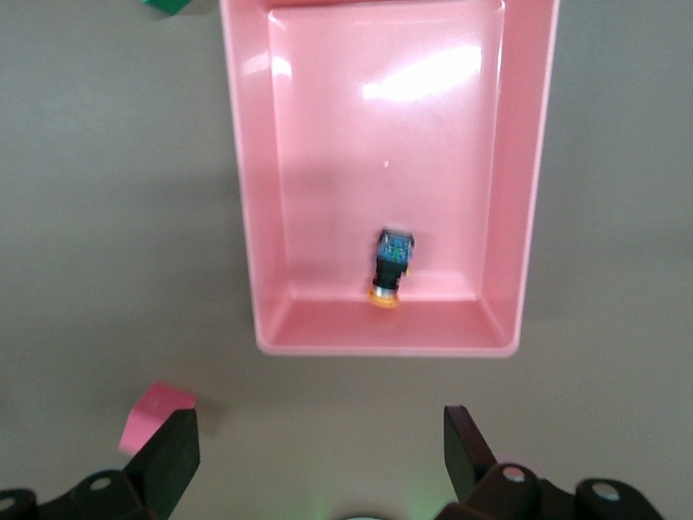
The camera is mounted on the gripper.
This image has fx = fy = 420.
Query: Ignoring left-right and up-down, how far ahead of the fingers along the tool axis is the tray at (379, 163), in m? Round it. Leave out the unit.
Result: 0.28
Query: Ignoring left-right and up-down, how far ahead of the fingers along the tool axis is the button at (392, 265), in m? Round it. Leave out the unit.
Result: 0.27
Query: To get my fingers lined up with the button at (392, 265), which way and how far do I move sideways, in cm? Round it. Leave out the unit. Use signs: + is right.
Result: 6
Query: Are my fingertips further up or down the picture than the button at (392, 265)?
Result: down
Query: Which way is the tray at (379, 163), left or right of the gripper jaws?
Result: right
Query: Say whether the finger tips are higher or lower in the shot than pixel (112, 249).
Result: lower
